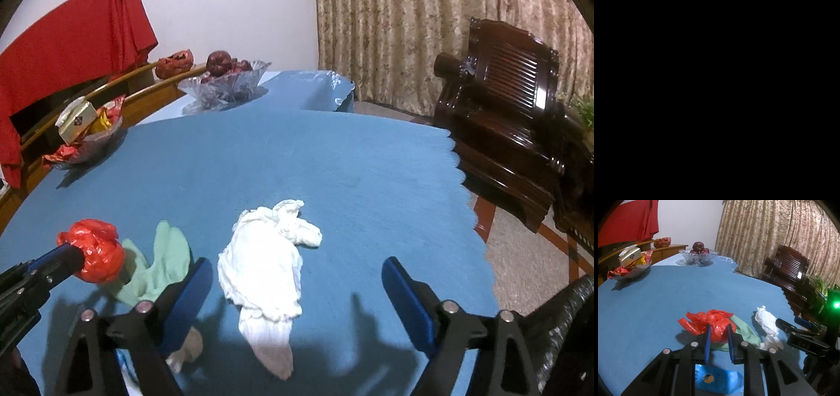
Prompt: The surface at column 657, row 319 is how far from the camera? Use millimeters. Digits only.
Response: 190

Prompt: How far back from the lens is the bench @ column 673, row 290? Use millimeters. Digits only.
Response: 290

Prompt: Estimate depth: the surface at column 780, row 235. Use millimeters. Digits only.
Response: 1158

